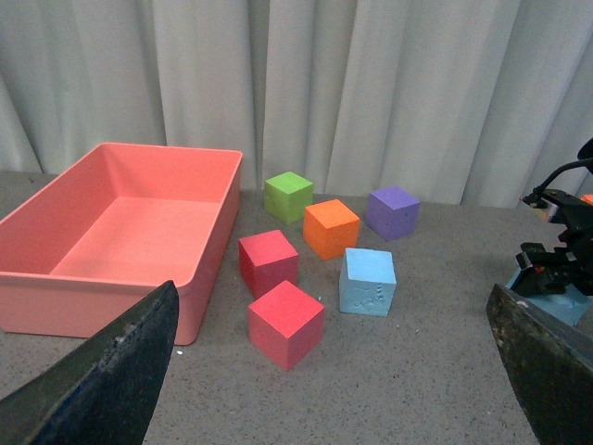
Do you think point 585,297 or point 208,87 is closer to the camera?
The closer one is point 585,297.
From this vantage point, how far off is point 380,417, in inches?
About 14.1 inches.
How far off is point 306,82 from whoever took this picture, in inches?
Maybe 24.2 inches.
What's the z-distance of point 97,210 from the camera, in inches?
Its depth is about 23.9 inches.
